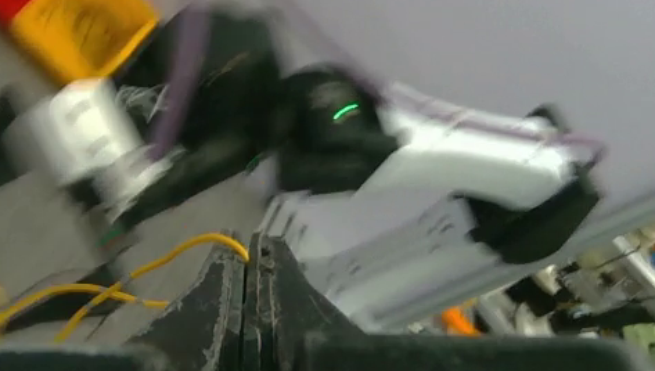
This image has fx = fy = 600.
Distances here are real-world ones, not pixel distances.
The estimated distance from the spot at (148, 313) to the spot at (197, 188) is 33.8 cm.
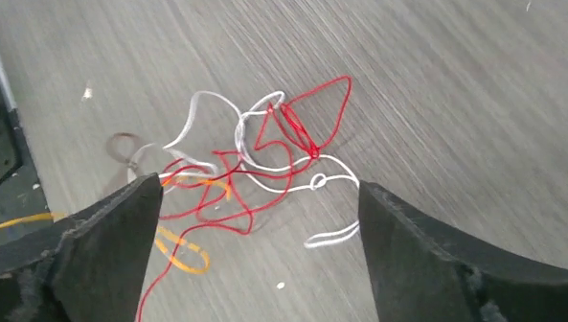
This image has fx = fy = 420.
The estimated distance from the spot at (284, 184) to the spot at (542, 17) is 20.5 cm.
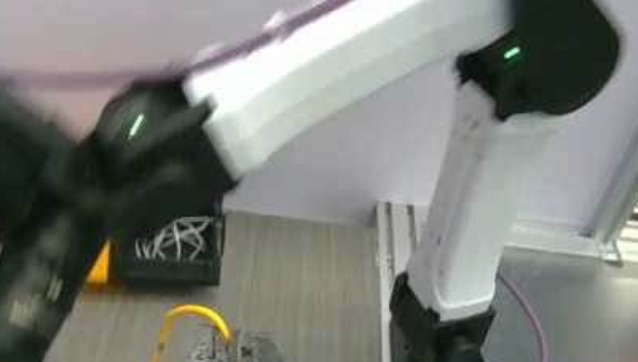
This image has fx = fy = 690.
The estimated distance from the spot at (303, 348) to the spot at (53, 279) is 39.6 cm.
